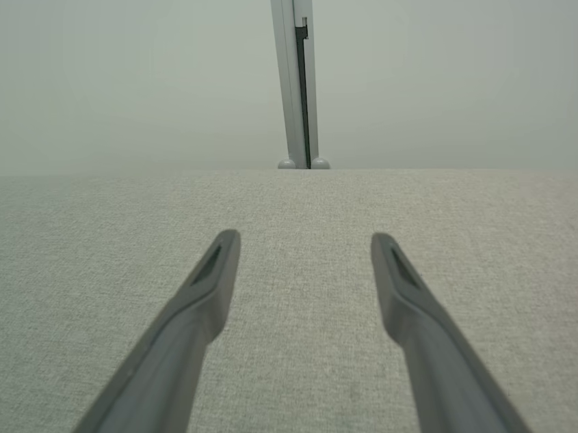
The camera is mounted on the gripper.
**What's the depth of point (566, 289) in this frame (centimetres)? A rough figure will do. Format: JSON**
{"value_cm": 21}

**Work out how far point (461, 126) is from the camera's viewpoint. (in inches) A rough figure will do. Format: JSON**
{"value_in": 24}

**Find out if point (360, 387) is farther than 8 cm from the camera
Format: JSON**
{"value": true}

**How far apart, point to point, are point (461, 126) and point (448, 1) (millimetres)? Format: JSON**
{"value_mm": 207}

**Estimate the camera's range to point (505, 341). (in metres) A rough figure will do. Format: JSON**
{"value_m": 0.18}

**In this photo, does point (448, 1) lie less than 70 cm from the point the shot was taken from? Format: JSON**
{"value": true}

